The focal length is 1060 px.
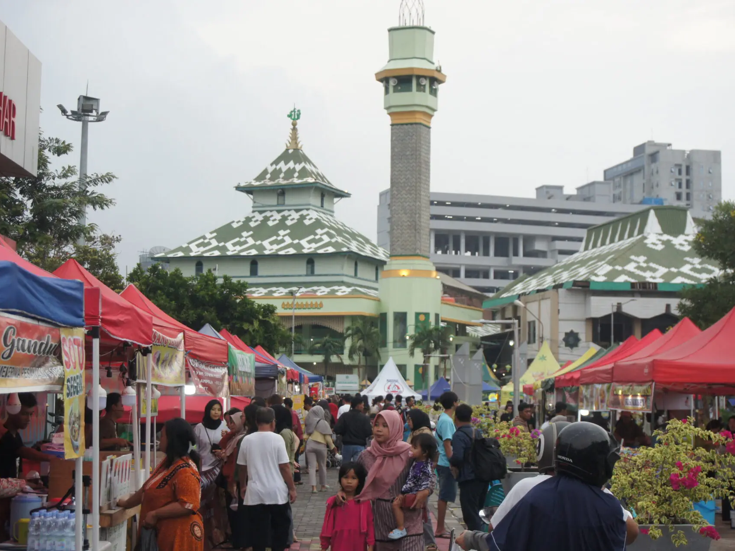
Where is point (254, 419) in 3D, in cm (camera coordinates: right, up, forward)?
(-106, -136, 991)

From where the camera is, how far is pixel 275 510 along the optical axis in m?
9.60

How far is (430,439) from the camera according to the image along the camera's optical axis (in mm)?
8909

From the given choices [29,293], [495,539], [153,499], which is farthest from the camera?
[153,499]

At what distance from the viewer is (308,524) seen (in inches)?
569

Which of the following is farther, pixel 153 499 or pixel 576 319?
pixel 576 319

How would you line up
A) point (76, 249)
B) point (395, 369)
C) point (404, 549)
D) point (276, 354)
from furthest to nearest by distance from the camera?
point (276, 354) → point (395, 369) → point (76, 249) → point (404, 549)

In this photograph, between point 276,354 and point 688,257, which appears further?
point 688,257

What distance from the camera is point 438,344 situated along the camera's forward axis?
3102 inches

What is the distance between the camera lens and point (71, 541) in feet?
24.5

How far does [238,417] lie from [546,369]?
27.5m

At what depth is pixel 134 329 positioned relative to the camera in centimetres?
858

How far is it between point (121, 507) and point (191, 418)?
7875 millimetres

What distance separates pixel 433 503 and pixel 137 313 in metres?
11.3

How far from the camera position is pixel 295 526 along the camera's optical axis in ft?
46.7

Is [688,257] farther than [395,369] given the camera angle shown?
Yes

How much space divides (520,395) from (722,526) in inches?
1296

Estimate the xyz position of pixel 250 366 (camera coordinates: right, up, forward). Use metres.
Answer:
(-2.17, -1.67, 19.45)

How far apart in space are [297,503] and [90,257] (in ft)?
47.8

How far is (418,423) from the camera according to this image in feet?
36.5

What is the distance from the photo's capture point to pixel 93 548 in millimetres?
7752

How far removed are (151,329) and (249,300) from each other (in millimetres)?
39901

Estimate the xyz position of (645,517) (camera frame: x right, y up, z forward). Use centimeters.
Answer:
(233, -203, 891)
